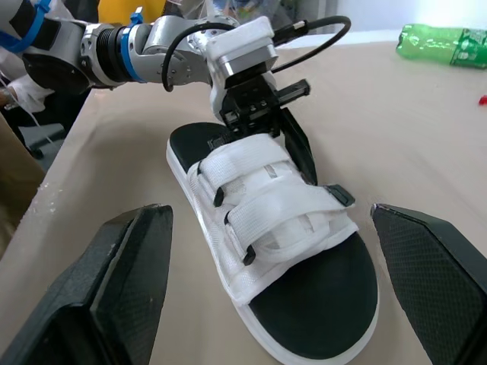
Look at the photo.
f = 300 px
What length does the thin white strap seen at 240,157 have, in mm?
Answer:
At full length, the thin white strap seen at 240,157 measures close to 55 mm.
